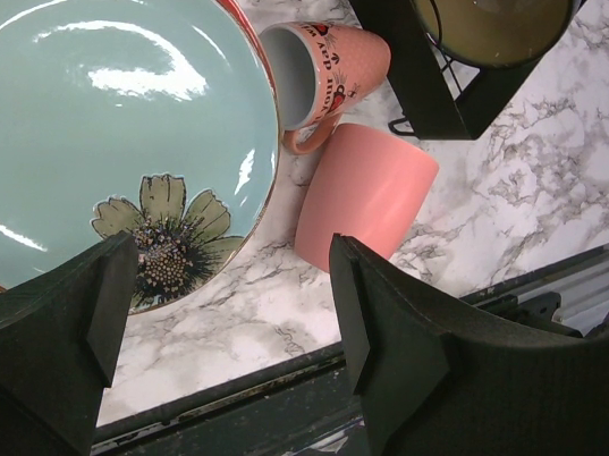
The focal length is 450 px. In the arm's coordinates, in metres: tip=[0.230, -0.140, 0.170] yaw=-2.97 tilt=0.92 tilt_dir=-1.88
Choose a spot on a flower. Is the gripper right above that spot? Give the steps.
Flower: pixel (184, 246)
Spot straight below the gripper: (127, 204)
Offset right in the picture ≈ 0.034 m
Offset up in the picture ≈ -0.028 m
Picture right, in the arm's axes = (cos(yaw), sin(yaw)) = (cos(-2.97), sin(-2.97)) = (-0.985, -0.171)
Picture up, in the arm's axes = (-sin(yaw), cos(yaw)) = (0.171, -0.985)
Move = offset right * picture right + offset up * picture up = 0.034 * (-0.985, -0.171) + (-0.028) * (0.171, -0.985) = (-0.038, 0.022) m
Target = tip + move = (0.230, -0.140) + (-0.038, 0.022) = (0.192, -0.118) m
Length of the move = sqrt((-0.038)^2 + 0.022^2) = 0.044 m
Lined up (within 0.02 m)? 0.044 >= 0.02, so no
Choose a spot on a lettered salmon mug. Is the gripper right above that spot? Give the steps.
Lettered salmon mug: pixel (328, 65)
Spot straight below the gripper: (127, 204)
Offset right in the picture ≈ 0.113 m
Offset up in the picture ≈ 0.082 m
Picture right, in the arm's axes = (cos(yaw), sin(yaw)) = (cos(-2.97), sin(-2.97)) = (-0.985, -0.171)
Picture up, in the arm's axes = (-sin(yaw), cos(yaw)) = (0.171, -0.985)
Move = offset right * picture right + offset up * picture up = 0.113 * (-0.985, -0.171) + 0.082 * (0.171, -0.985) = (-0.097, -0.100) m
Target = tip + move = (0.230, -0.140) + (-0.097, -0.100) = (0.133, -0.240) m
Length of the move = sqrt((-0.097)^2 + (-0.100)^2) = 0.139 m
Lined up (within 0.02 m)? 0.139 >= 0.02, so no
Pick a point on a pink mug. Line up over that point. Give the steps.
Pink mug: pixel (373, 180)
Spot straight below the gripper: (127, 204)
Offset right in the picture ≈ 0.155 m
Offset up in the picture ≈ 0.010 m
Picture right, in the arm's axes = (cos(yaw), sin(yaw)) = (cos(-2.97), sin(-2.97)) = (-0.985, -0.171)
Picture up, in the arm's axes = (-sin(yaw), cos(yaw)) = (0.171, -0.985)
Move = offset right * picture right + offset up * picture up = 0.155 * (-0.985, -0.171) + 0.010 * (0.171, -0.985) = (-0.151, -0.036) m
Target = tip + move = (0.230, -0.140) + (-0.151, -0.036) = (0.079, -0.176) m
Length of the move = sqrt((-0.151)^2 + (-0.036)^2) = 0.155 m
Lined up before moving (within 0.02 m)? 0.155 >= 0.02, so no
